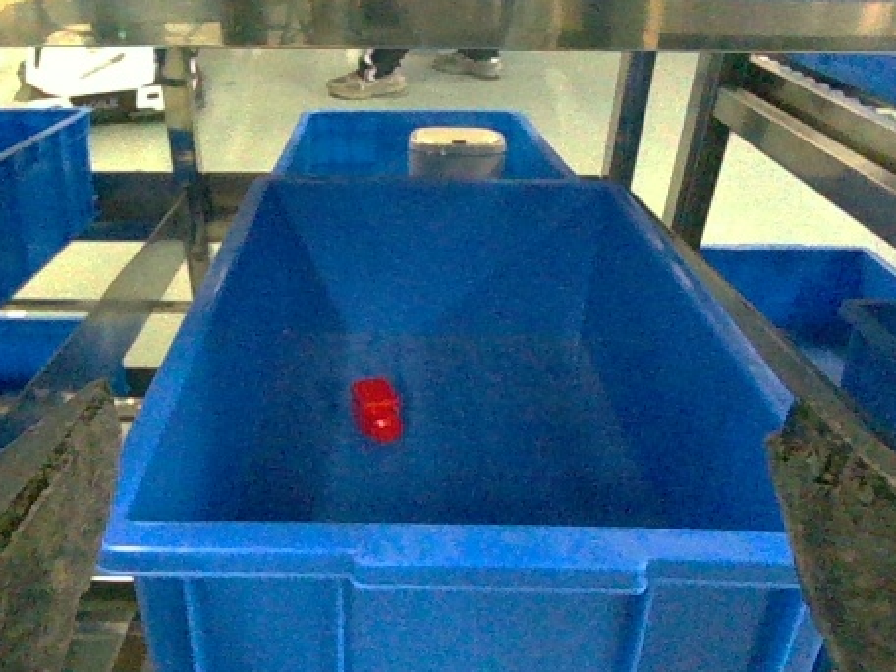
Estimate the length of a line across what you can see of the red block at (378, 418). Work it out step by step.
Physical size ≈ 5.6 cm
Edges: (375, 377), (380, 444)
Size in pixels = √((380 - 375)² + (444 - 377)²) = 67 px
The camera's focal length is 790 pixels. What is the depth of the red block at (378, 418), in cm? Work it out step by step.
Distance = focal length · physical size / size in pixels = 790 · 5.6 / 67 = 66.0 cm
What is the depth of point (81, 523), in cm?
8.7
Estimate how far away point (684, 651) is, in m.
0.350
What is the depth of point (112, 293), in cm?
84.1
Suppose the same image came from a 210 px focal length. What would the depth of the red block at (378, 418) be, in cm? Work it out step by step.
Distance = focal length · physical size / size in pixels = 210 · 5.6 / 67 = 17.6 cm
